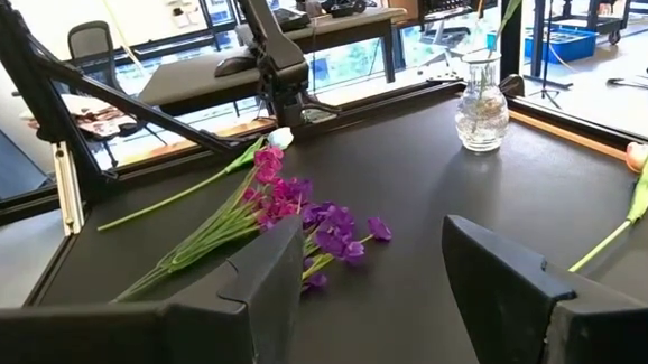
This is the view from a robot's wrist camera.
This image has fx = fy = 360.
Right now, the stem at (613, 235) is 13.1 inches from the gripper tips.
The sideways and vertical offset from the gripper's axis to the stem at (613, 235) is 9.4 inches right and 4.8 inches down.
